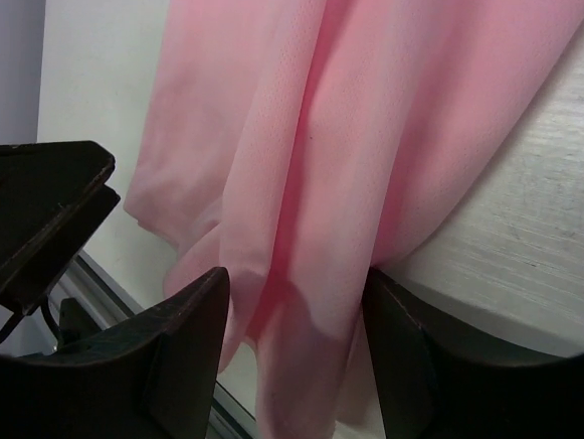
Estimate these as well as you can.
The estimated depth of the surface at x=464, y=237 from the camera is 5.0 inches.
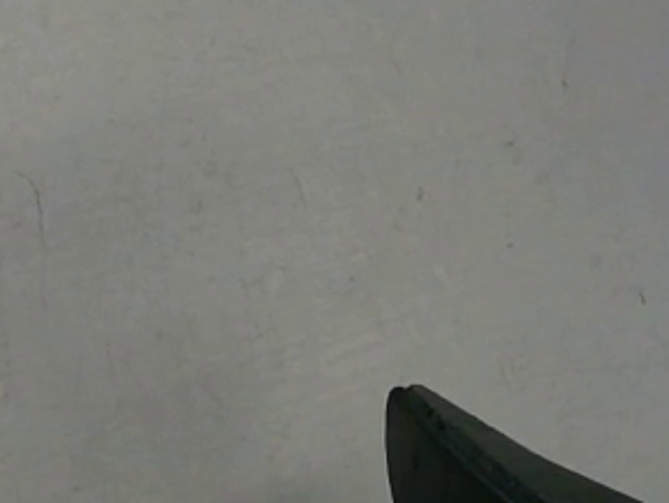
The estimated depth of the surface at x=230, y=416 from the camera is 8.1 inches.
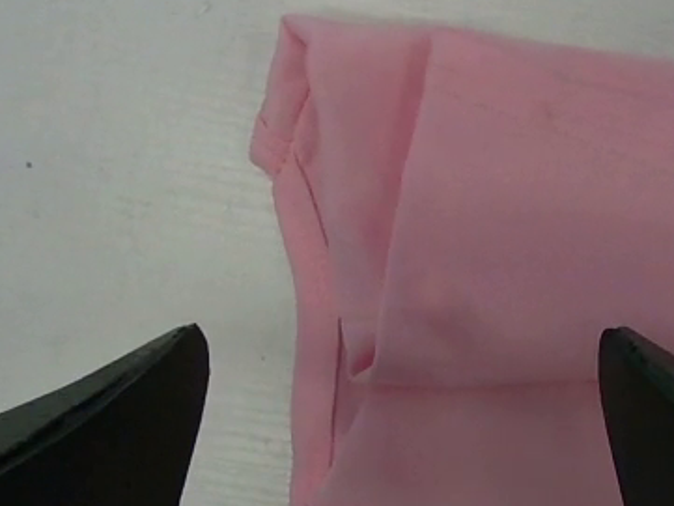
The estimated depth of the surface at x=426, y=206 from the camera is 7.7 inches.
